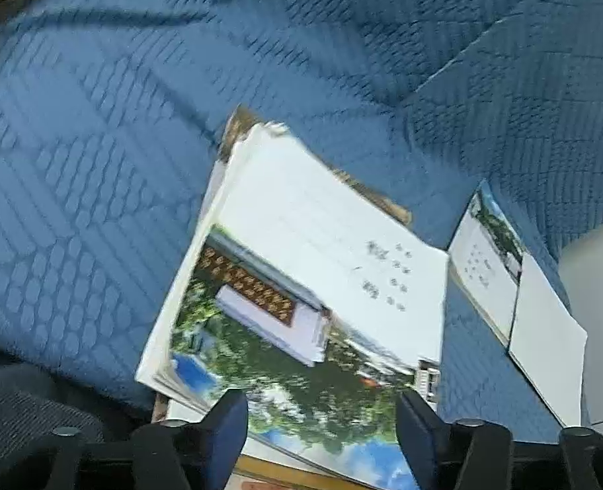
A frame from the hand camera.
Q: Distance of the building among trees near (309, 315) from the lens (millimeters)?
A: Its depth is about 284mm.
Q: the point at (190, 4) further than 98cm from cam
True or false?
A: false
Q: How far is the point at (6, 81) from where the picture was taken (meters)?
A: 0.273m or so.
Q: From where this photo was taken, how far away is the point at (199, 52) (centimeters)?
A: Somewhere near 40.2cm.
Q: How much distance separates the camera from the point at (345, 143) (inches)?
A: Its depth is about 18.5in.
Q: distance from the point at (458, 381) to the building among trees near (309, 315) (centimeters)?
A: About 20.7cm apart.
